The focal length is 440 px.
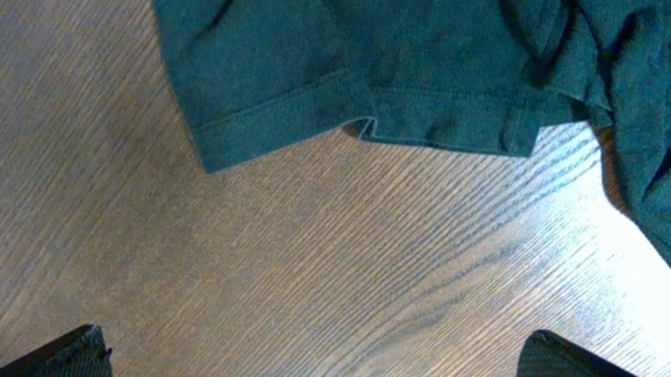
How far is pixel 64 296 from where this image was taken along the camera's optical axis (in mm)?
245

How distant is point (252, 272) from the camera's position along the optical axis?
0.766 feet

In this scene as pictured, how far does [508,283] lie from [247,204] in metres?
0.138

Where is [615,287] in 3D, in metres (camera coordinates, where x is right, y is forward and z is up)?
(0.137, 0.222, -0.049)

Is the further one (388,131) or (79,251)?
(79,251)

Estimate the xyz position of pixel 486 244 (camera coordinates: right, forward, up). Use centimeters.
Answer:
(7.4, 22.2, -2.7)

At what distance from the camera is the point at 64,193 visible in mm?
232

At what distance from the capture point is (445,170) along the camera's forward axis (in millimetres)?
215

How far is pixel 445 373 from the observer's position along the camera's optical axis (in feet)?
0.780

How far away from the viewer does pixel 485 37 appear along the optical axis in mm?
197

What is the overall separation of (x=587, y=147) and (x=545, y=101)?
3.1 cm

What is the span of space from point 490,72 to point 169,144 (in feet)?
0.519

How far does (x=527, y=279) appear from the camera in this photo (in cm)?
22.4

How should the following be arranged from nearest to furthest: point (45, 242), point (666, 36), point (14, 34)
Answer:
point (666, 36), point (14, 34), point (45, 242)

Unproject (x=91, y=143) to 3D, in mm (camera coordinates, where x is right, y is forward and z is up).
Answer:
(-128, 225, 24)

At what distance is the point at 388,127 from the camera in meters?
0.208

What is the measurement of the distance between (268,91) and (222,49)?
2.9 centimetres

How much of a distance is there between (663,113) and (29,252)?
12.81 inches

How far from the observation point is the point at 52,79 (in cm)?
21.9

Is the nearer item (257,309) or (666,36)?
(666,36)

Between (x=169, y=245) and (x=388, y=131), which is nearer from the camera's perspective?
(x=388, y=131)

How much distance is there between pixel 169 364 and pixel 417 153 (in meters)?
0.183

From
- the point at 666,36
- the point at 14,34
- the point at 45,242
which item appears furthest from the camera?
the point at 45,242
